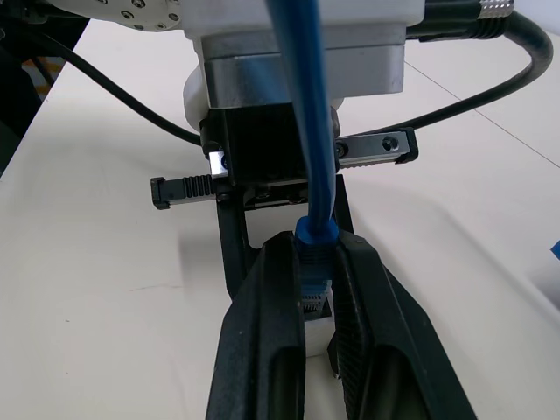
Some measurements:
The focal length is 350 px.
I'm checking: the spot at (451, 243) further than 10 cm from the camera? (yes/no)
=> yes
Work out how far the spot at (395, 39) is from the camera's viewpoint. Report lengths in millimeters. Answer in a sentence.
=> Along the camera's viewing axis, the spot at (395, 39) is 74 mm out.
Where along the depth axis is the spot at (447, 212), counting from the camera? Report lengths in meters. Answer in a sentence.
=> From the viewpoint of this photo, the spot at (447, 212) is 0.204 m away.
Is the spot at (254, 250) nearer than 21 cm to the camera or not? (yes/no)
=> yes
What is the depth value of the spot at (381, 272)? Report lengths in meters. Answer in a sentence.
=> The distance from the camera to the spot at (381, 272) is 0.073 m.
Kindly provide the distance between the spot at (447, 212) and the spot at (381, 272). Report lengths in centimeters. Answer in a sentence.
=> A straight line from the spot at (447, 212) to the spot at (381, 272) would be 15.4 cm long.
